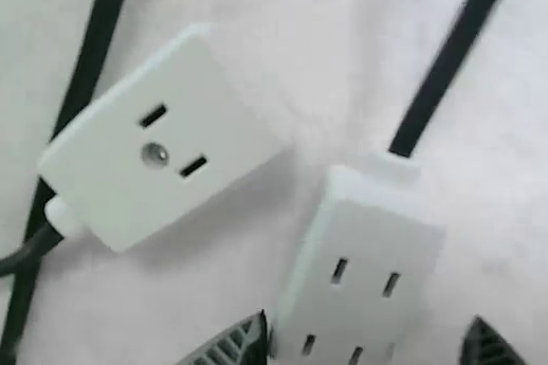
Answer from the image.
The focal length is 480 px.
Would a gripper entering from the left border of the photo reach the four-slot socket at <365, 274> sooner than one entering from the right border?
Answer: No.
Once the picture is given a quarter turn to the left, is the four-slot socket at <365, 274> positioned higher or lower than the square socket at <158, 152>?
Answer: Higher.
The square socket at <158, 152> would linger in the frame longest under a pan in which direction, right or left?
Answer: Left.
